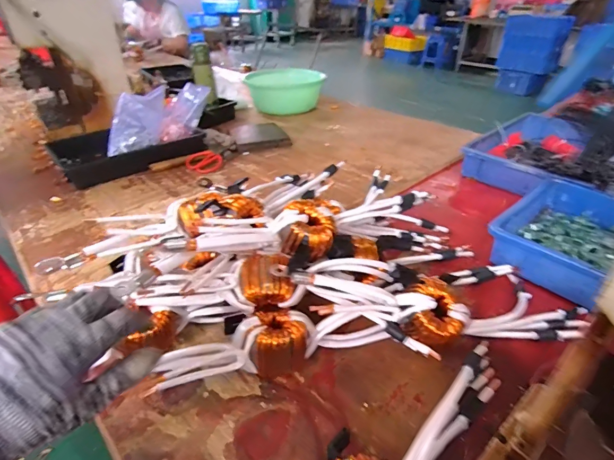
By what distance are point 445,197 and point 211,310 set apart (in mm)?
593

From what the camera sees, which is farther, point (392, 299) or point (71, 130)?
point (71, 130)

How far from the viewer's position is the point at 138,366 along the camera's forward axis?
268 millimetres

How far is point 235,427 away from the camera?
1.338 ft

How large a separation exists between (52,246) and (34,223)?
0.108m

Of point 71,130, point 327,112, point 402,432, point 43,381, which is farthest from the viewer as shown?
point 327,112

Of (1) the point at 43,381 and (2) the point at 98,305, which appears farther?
(2) the point at 98,305

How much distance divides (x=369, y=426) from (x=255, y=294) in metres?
0.198

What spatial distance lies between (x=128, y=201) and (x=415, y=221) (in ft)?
2.102

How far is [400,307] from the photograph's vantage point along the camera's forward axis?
18.92 inches

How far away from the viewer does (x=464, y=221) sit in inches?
30.58

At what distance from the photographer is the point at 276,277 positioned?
459 mm

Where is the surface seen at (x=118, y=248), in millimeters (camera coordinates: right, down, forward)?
(-267, 26, 524)

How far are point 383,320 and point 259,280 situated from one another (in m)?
0.166

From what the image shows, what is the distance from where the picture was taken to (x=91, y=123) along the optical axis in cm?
109.4

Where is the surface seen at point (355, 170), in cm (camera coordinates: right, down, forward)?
(12.2, -14.9, 92.6)

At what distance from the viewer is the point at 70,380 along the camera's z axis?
0.239 metres

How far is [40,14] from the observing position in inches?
34.60

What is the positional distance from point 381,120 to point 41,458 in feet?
4.845

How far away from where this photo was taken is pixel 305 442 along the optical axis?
0.395 m

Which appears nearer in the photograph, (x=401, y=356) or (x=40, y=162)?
(x=401, y=356)

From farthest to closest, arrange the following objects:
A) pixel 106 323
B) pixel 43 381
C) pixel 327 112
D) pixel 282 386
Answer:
1. pixel 327 112
2. pixel 282 386
3. pixel 106 323
4. pixel 43 381

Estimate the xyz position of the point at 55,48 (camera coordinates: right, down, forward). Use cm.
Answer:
(-65.3, -47.3, 96.0)
